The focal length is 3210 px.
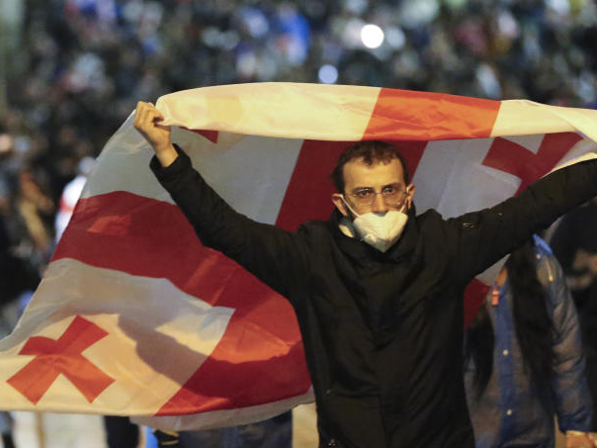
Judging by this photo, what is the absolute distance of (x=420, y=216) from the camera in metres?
10.0

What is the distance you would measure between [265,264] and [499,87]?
56.1 meters

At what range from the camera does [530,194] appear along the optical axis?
10.0 metres

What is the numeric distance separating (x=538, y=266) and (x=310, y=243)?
9.92 ft

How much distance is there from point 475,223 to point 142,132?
3.60 feet

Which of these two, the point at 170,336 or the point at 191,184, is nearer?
the point at 191,184

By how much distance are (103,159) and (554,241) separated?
6362 mm

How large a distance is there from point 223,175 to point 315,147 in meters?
0.36

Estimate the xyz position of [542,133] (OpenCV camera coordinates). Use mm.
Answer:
(835, -312, 10988)

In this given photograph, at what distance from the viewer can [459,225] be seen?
9910 mm

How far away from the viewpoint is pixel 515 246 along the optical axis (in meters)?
9.99

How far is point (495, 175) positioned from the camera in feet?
38.5

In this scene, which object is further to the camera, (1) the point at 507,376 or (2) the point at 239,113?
(1) the point at 507,376

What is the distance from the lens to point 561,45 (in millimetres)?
69235

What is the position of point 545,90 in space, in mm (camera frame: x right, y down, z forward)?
(4380, -2370, 56921)

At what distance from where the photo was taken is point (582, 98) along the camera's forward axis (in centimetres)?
5638

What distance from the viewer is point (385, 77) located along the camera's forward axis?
257 feet

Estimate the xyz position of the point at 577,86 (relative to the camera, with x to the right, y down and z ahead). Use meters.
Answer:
(5.32, -2.62, 61.07)

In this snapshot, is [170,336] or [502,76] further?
[502,76]

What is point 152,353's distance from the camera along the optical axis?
11947 millimetres

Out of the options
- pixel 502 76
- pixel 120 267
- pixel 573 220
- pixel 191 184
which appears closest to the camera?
pixel 191 184

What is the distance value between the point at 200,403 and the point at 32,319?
28.2 inches

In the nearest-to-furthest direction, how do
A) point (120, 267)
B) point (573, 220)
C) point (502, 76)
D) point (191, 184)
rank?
point (191, 184) < point (120, 267) < point (573, 220) < point (502, 76)
